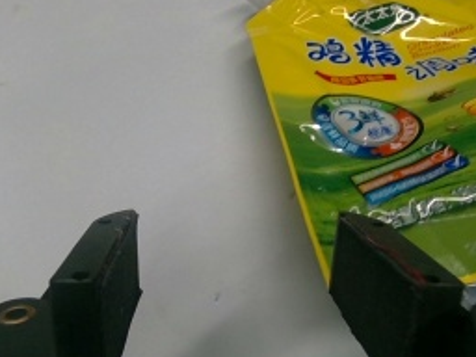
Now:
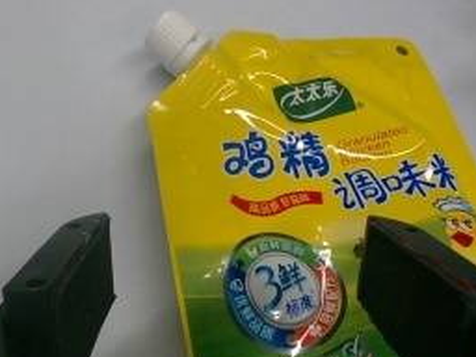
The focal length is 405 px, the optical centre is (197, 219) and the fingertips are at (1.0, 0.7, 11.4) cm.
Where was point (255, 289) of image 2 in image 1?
[339, 121]
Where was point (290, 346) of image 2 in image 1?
[374, 155]
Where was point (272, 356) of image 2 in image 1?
[357, 161]
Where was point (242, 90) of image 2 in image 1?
[320, 14]
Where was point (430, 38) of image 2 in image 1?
out of view
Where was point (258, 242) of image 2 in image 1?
[340, 98]
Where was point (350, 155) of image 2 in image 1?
[420, 51]
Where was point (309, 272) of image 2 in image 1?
[387, 115]
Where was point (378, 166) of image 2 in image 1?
[447, 53]
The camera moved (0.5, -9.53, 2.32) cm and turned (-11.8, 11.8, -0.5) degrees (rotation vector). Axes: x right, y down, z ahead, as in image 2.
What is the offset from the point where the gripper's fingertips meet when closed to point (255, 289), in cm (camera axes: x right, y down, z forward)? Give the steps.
Same point in image 1: (339, 121)
Lens distortion: small
With the camera's turn undone = (339, 121) rotated by (11.8, -11.8, 0.5) degrees = (258, 35)
Disparity in y = 35 − 289 = -254 px
Pixels from centre = 35 − 219 = -184 px
Depth = (focal length × move down − pixels from centre × move ahead) ÷ disparity = (405 × (-9.53) − (-184) × 2.32) ÷ (-254) = (-3859.65 − (-426.88)) ÷ (-254) = -3432.77 ÷ (-254) = 13.5 cm
Right of the camera = (x − centre x) × depth ÷ focal length = (255 − 197) × 13.5 ÷ 405 = 1.9 cm
Down from the camera = (y − centre y) × depth ÷ focal length = (289 − 219) × 13.5 ÷ 405 = 2.3 cm
Offset = (right, down, depth) − fingertips = (1.9, 2.3, 13.5) − (1.0, 0.7, 11.4) = (0.9, 1.6, 2.1) cm
Between the fingers? no
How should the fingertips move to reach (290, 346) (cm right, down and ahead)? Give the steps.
Same point in image 1: (374, 155)
Lens distortion: small
With the camera's turn undone = (374, 155) rotated by (11.8, -11.8, 0.5) degrees = (289, 74)
Disparity in y = 74 − 346 = -272 px
Pixels from centre = 74 − 219 = -145 px
Depth = (focal length × move down − pixels from centre × move ahead) ÷ disparity = (405 × (-9.53) − (-145) × 2.32) ÷ (-272) = (-3859.65 − (-336.4)) ÷ (-272) = -3523.25 ÷ (-272) = 13.0 cm
Right of the camera = (x − centre x) × depth ÷ focal length = (290 − 197) × 13.0 ÷ 405 = 3.0 cm
Down from the camera = (y − centre y) × depth ÷ focal length = (346 − 219) × 13.0 ÷ 405 = 4.1 cm
Offset = (right, down, depth) − fingertips = (3.0, 4.1, 13.0) − (1.0, 0.7, 11.4) = (2.0, 3.4, 1.6) cm
Between the fingers? no
